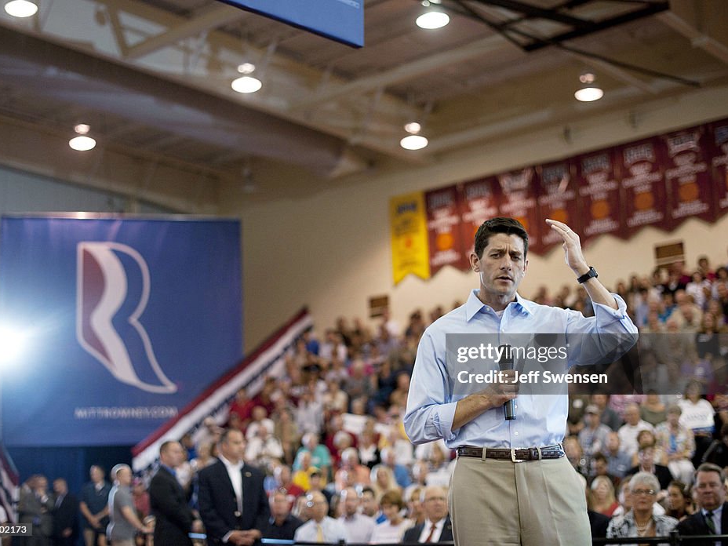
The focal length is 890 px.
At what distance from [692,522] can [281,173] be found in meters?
12.9

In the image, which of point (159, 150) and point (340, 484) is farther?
point (159, 150)

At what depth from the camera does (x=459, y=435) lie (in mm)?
2913

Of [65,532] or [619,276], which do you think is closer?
[65,532]

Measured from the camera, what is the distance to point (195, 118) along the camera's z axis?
12.7 metres

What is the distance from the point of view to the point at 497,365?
2.99m

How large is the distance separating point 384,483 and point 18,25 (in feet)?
19.3

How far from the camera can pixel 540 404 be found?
290 cm

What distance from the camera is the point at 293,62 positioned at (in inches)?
500

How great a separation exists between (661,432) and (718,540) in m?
3.72

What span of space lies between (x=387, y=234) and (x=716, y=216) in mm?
5918

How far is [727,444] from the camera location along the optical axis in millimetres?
7111

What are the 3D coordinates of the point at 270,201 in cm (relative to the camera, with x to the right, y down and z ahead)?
(-188, -144, 1780)

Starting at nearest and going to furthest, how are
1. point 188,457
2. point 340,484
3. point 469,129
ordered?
point 340,484 → point 188,457 → point 469,129

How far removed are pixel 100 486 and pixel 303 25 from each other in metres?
7.00

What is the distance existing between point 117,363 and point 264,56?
4732 millimetres

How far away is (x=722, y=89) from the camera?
12053mm

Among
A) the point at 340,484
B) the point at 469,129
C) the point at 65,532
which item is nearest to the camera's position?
the point at 65,532

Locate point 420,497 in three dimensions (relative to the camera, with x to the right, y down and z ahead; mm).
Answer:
(513, 2054, 8108)

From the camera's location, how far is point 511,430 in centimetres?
285

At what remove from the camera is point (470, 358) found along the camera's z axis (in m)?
3.04

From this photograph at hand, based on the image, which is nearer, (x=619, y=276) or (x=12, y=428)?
(x=12, y=428)

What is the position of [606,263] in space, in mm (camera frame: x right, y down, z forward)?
(3629, -147, 13292)
